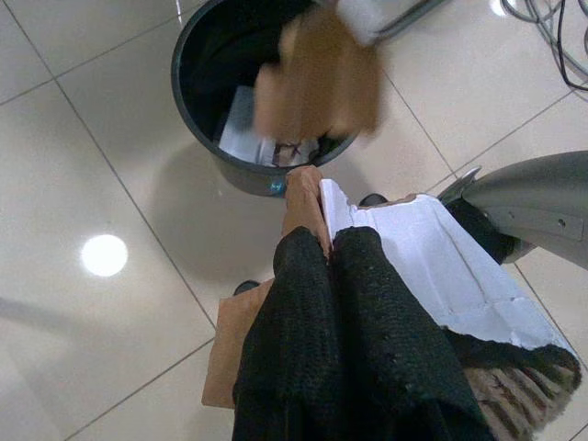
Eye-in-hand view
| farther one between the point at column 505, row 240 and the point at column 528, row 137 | the point at column 528, row 137 |
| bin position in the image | column 195, row 64 |
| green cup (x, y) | green cup not found |
